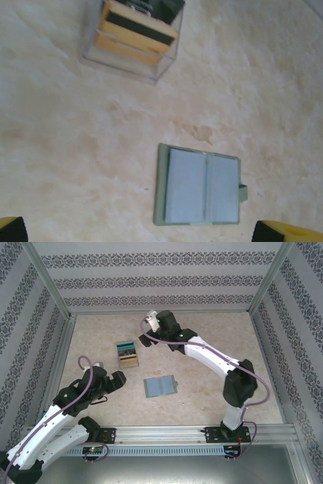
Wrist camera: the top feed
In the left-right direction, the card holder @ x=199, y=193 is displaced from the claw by 3.3 in right.
